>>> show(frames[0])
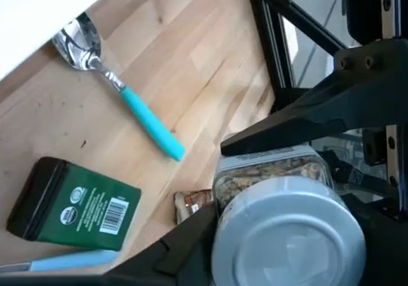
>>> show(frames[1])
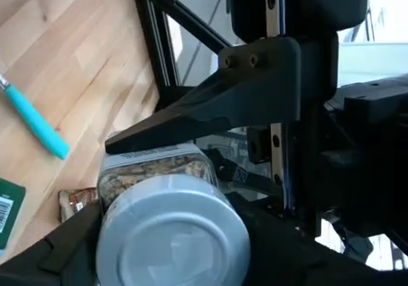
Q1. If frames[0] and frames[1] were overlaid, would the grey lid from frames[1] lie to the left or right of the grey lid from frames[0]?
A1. Left.

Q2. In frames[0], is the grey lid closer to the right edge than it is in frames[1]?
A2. Yes.

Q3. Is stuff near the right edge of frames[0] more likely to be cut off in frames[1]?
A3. No.

